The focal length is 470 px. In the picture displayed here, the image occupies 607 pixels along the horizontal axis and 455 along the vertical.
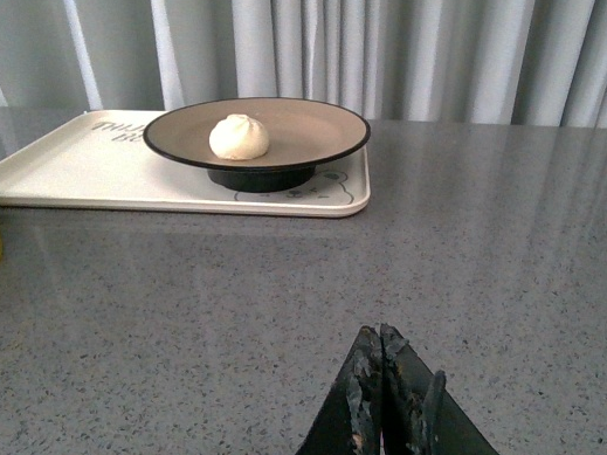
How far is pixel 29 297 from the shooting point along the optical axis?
0.328 m

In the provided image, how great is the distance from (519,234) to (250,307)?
244mm

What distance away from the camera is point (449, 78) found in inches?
26.87

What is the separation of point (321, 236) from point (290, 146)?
15.7 cm

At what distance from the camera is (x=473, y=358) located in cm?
27.0

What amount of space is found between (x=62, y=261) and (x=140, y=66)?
0.449 meters

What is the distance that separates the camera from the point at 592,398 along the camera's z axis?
0.242 meters

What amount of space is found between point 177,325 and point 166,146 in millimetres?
218

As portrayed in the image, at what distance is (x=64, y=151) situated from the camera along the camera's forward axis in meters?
0.569

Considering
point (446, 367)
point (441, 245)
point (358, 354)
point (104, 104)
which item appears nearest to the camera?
point (358, 354)

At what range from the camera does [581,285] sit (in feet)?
1.087

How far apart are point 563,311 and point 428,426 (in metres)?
0.287

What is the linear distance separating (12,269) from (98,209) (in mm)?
100

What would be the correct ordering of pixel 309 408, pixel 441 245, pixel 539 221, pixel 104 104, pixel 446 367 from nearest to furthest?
pixel 309 408 → pixel 446 367 → pixel 441 245 → pixel 539 221 → pixel 104 104

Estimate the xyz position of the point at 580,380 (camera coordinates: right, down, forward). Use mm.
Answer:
(157, 87, 253)

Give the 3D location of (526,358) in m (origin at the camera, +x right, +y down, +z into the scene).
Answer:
(0.133, 0.078, 0.269)

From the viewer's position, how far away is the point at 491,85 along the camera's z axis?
668mm

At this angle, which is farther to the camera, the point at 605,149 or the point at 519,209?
the point at 605,149

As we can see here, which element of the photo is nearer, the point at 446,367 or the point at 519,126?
the point at 446,367

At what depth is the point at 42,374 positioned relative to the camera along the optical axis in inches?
10.44

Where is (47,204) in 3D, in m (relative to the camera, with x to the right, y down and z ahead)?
(-0.236, -0.021, 0.441)

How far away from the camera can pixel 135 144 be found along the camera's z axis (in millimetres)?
590
